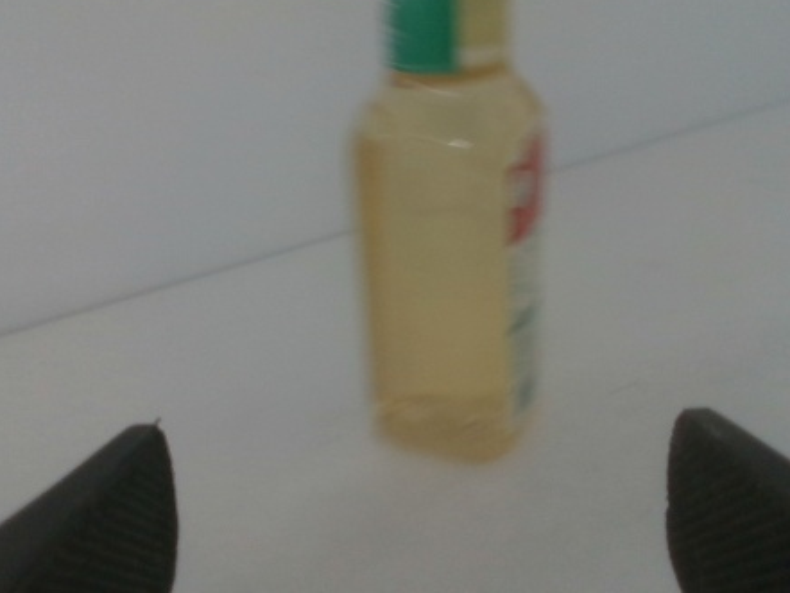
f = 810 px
Input: Along the approach vector, what's the offset from the TCP to the bottle, in mm?
Output: 170 mm.
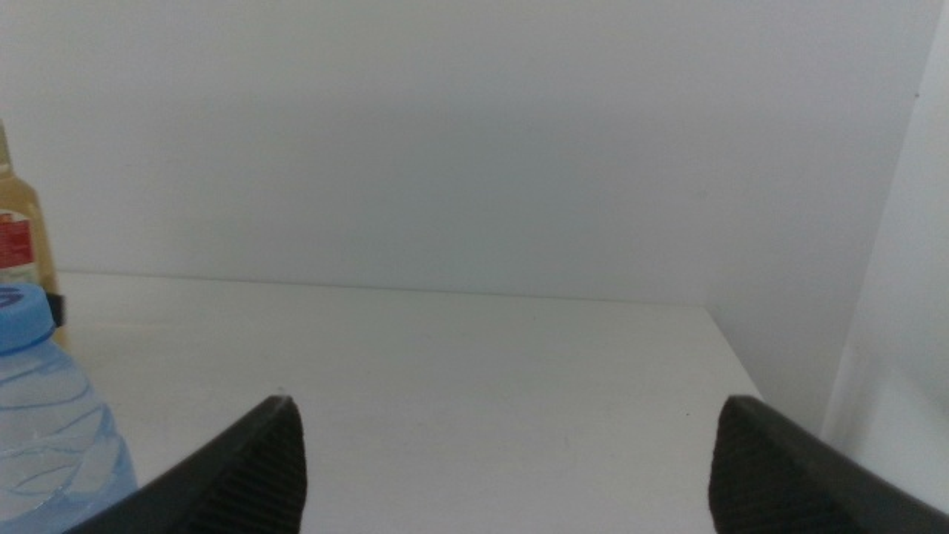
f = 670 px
Input: Along the approach vector, what's the offset from the TCP to the bottle seen at 67,473, in mm?
Output: 94 mm.
